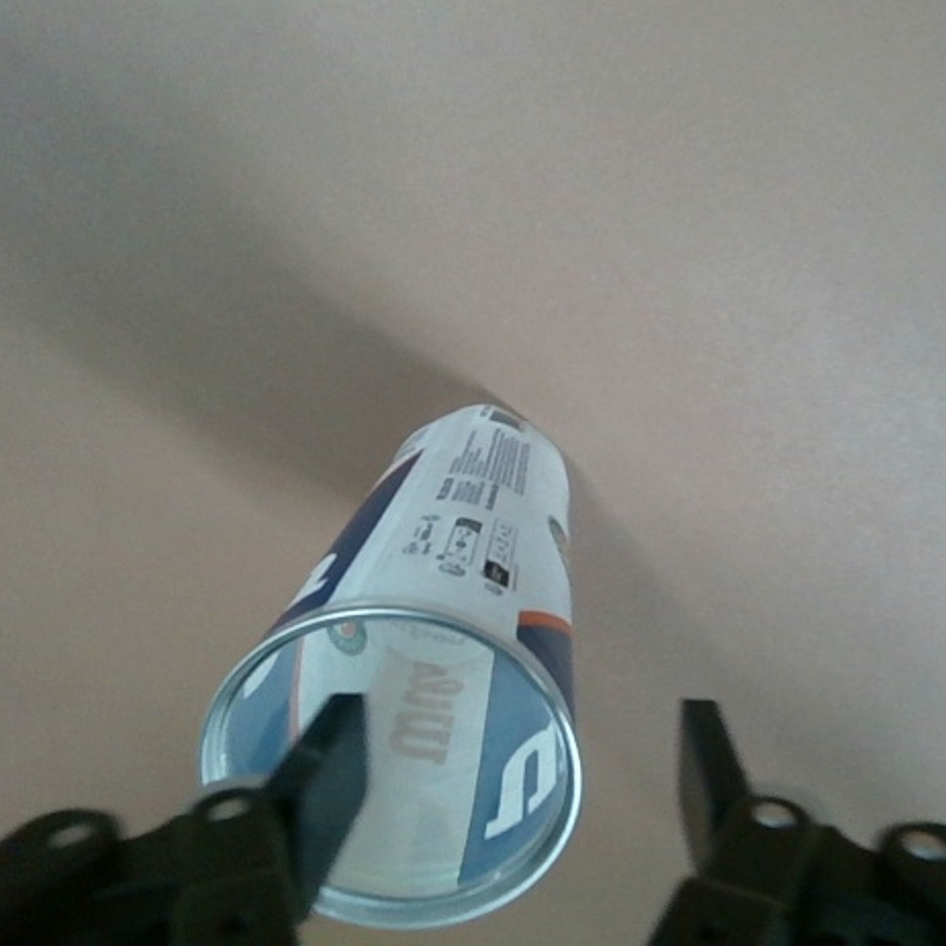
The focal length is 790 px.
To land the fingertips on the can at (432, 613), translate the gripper 0.7 inches left, 1.3 inches up and 0.0 inches back.
